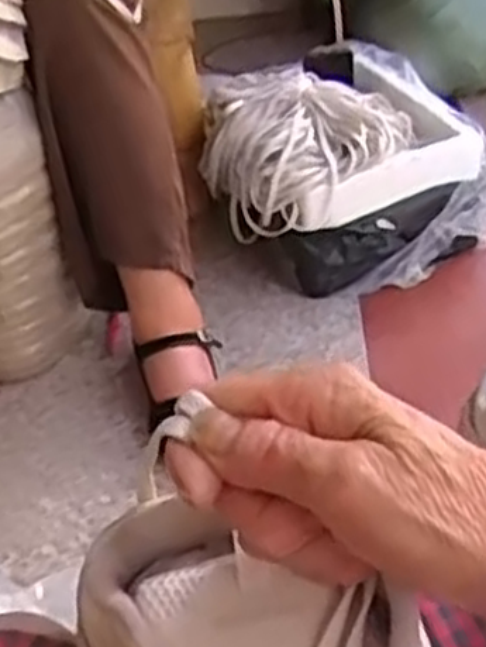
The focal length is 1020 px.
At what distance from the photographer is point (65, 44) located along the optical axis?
3.547 feet

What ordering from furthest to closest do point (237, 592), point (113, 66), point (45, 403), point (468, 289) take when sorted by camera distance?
point (468, 289), point (45, 403), point (113, 66), point (237, 592)

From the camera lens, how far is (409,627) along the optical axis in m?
0.322

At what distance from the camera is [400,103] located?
4.464 feet

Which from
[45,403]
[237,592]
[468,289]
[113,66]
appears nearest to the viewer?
[237,592]

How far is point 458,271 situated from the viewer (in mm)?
1307

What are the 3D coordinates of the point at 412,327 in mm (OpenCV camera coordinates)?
(216, 6, 1298)

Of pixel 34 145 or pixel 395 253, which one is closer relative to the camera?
pixel 34 145

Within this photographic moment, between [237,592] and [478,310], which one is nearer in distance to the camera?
[237,592]

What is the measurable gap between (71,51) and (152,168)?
14.3cm

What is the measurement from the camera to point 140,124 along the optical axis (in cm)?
108.3

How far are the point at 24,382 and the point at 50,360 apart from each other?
0.132 feet

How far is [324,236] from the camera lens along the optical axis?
123.9cm

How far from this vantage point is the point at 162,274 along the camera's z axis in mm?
1127

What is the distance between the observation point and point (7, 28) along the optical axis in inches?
41.64

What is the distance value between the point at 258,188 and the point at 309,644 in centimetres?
93.9

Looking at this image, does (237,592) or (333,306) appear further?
(333,306)

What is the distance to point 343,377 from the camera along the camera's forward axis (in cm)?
31.7

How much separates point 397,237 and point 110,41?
0.415m

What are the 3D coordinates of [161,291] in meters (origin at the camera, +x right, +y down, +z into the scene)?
(-0.089, -0.035, 1.132)

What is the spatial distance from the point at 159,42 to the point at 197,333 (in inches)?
16.71

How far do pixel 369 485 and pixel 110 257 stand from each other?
0.888m

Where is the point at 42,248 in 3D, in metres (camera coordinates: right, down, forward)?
(-0.224, -0.083, 1.166)
